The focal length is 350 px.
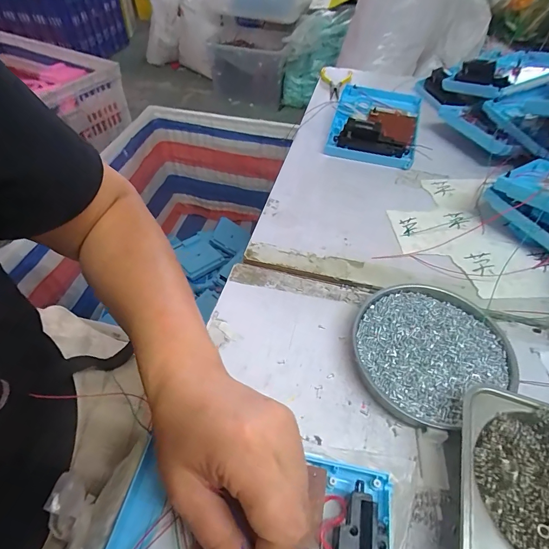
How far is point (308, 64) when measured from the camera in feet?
5.98

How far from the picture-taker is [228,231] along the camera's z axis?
1.31 meters

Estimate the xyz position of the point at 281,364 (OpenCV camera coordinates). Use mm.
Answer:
(7, 83, 322)

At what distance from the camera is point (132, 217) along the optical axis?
323mm

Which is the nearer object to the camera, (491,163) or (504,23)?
(491,163)

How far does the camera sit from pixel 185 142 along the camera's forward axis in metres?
1.22

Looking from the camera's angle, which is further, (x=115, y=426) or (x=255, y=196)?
(x=255, y=196)

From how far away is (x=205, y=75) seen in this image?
7.243 feet

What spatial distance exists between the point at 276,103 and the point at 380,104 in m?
1.53

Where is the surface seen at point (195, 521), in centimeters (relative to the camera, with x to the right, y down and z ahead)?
(-4.0, 12.5, 17.7)

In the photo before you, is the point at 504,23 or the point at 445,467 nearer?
the point at 445,467

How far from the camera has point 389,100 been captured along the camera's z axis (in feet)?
1.91

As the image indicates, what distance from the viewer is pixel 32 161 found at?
0.24 metres

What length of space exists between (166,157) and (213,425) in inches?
49.97

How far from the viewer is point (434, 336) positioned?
329mm

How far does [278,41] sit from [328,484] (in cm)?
227.7

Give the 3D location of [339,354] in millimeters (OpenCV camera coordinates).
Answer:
(61, 76, 329)

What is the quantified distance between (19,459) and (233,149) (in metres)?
1.08

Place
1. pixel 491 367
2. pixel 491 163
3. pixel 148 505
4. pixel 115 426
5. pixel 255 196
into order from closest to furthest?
pixel 148 505 → pixel 491 367 → pixel 115 426 → pixel 491 163 → pixel 255 196

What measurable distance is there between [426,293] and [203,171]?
110.1cm

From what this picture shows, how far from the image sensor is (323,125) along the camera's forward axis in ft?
1.98

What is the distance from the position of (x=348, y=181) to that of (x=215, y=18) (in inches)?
93.07

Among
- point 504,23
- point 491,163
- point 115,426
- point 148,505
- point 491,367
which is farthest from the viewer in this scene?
point 504,23
